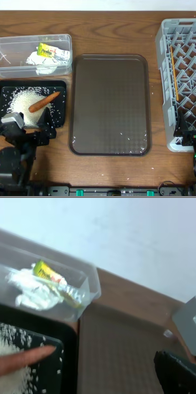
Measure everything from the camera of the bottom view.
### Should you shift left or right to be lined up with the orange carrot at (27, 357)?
left

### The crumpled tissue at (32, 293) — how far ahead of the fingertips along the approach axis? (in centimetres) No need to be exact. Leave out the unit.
23

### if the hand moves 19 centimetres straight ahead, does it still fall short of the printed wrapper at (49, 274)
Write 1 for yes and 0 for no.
1

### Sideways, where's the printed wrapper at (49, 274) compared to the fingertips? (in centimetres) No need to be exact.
left by 6

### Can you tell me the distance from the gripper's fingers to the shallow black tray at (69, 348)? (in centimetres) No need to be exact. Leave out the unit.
23

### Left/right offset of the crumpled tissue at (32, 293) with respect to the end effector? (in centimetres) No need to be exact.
left by 8

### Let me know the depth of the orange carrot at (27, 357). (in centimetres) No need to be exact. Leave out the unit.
27

